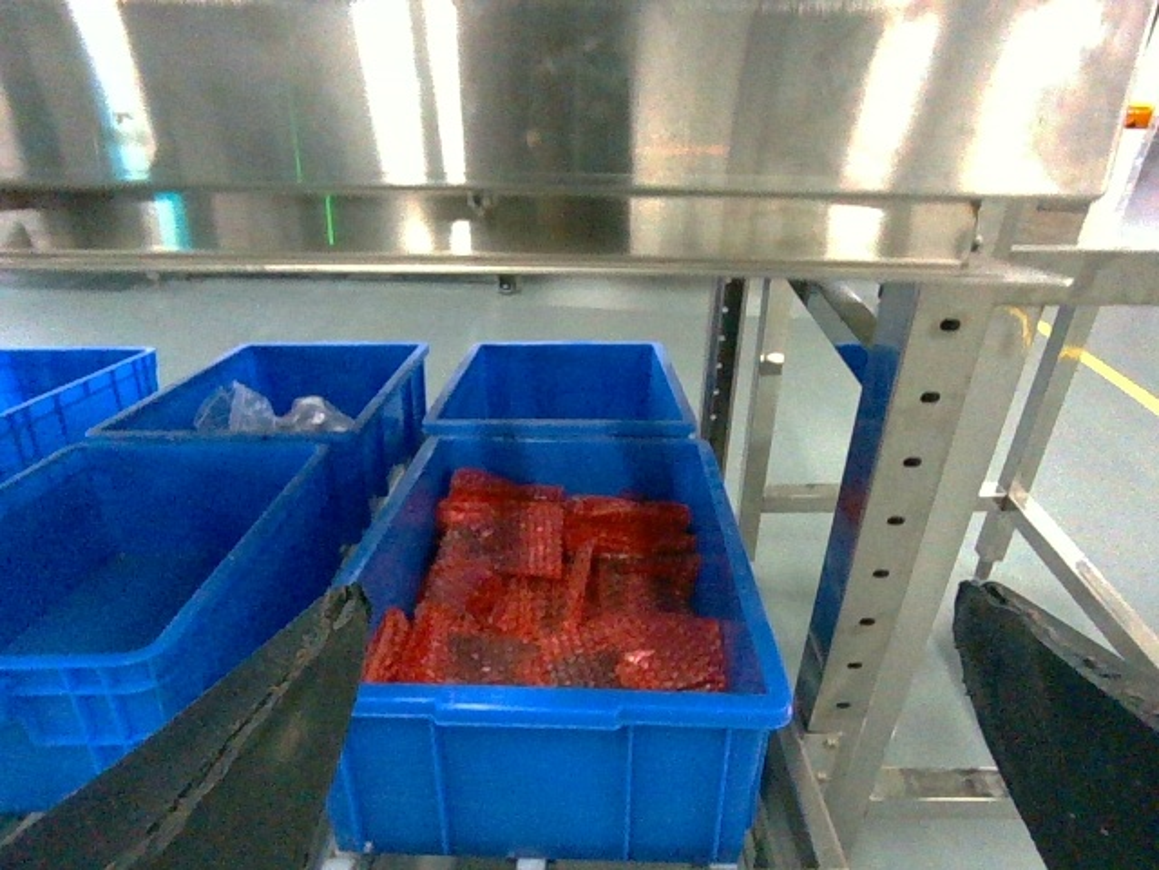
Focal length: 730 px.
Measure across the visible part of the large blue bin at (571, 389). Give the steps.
Physical size ≈ 34.1 cm
Edges: (444, 388), (682, 390)
Size in the image = √((682 - 444)² + (390 - 388)²) = 238 px
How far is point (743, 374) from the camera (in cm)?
118.5
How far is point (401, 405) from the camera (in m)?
1.142
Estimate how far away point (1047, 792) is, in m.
0.084
